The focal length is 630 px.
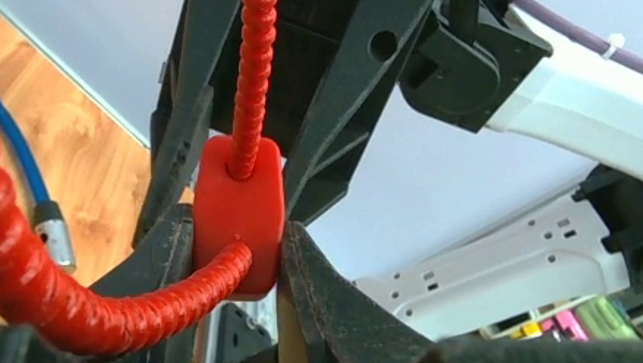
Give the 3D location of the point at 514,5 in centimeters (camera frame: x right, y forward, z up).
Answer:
(10.1, 34.6, 9.4)

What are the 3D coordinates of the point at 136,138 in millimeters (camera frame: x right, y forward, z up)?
(-218, 722, 51)

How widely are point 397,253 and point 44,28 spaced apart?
0.56 metres

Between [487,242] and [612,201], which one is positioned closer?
[612,201]

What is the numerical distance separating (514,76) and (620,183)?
20.1 centimetres

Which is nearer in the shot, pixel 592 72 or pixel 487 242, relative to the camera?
pixel 592 72

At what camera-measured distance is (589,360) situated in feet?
0.12

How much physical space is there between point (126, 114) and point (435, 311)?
0.44 m

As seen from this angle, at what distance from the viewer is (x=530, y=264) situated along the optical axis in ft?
1.58

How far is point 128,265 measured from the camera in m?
0.10

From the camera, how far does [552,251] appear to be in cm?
48.1

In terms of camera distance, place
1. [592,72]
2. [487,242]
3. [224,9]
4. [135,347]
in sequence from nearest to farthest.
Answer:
[135,347] → [224,9] → [592,72] → [487,242]

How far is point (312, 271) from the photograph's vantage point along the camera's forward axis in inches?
4.18

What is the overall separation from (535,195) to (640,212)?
1.357 ft

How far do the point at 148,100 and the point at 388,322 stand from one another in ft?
2.28

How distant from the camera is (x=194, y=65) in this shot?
0.576 feet

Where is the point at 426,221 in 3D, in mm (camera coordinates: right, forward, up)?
(139, 888, -54)

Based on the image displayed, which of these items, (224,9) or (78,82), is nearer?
(224,9)

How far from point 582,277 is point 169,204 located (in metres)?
0.38

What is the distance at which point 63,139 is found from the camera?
56.4 cm

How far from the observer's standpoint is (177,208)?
0.463ft

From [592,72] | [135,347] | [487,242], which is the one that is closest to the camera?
[135,347]

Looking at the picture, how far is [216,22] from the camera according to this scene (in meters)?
0.18
